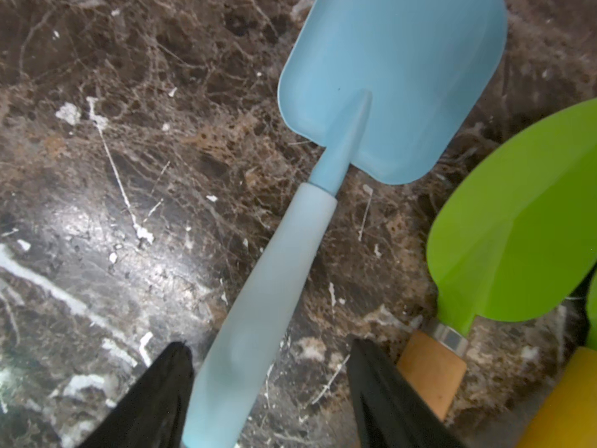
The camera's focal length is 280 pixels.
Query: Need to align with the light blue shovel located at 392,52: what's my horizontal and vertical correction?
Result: Translate 4.7 cm to the right and 8.5 cm up.
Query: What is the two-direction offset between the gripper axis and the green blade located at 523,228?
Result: Move the gripper 11.4 cm to the right and 1.8 cm up.
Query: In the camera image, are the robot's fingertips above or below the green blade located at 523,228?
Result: The robot's fingertips appear below the green blade located at 523,228 in the camera image.
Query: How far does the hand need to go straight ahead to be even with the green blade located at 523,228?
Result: 4.7 cm more.
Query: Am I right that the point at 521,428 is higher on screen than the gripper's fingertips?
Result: No.
